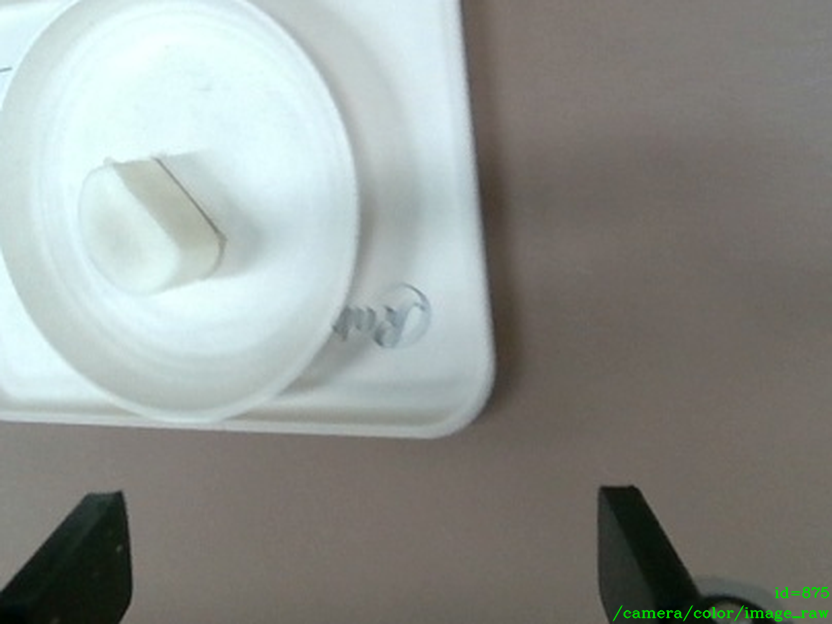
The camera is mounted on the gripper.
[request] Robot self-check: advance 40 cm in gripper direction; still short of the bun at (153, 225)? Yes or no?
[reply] No
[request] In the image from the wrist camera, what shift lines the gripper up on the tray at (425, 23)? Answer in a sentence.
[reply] The alignment correction needed for the tray at (425, 23) in the end effector's frame is 1.6 cm right and 11.7 cm up.
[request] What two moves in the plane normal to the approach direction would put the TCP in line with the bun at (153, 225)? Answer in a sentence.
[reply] To line the gripper up with the bun at (153, 225), it should move 10.0 cm left and 3.4 cm up.
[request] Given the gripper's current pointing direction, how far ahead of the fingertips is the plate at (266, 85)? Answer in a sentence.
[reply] Looking down the gripper's axis, the fingertips are behind the plate at (266, 85) by 19.9 cm.
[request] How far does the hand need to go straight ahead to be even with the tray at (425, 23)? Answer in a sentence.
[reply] For the fingertips to be even with the tray at (425, 23), the arm must advance 17.3 cm.
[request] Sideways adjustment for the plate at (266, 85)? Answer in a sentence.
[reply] The sideways correction needed to align the end effector with the plate at (266, 85) is 5.3 cm left.
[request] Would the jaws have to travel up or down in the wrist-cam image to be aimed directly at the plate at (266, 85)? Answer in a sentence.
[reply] In the wrist camera frame, the gripper points at the plate at (266, 85) by going up.
